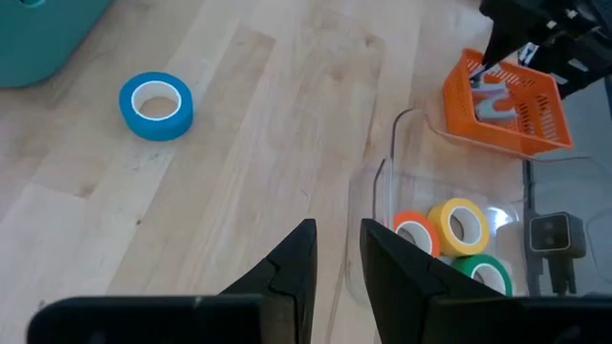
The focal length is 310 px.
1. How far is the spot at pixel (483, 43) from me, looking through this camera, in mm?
It's 500 millimetres away.
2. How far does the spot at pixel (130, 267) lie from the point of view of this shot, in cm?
It's roughly 25.4 centimetres from the lens.
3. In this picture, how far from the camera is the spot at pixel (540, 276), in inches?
It's about 14.2 inches away.
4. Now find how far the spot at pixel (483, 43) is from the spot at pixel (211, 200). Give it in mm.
Somewhere around 492 millimetres.
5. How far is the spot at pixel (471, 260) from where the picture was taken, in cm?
The spot at pixel (471, 260) sits about 31.4 centimetres away.
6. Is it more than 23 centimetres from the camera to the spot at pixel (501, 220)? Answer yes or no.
Yes
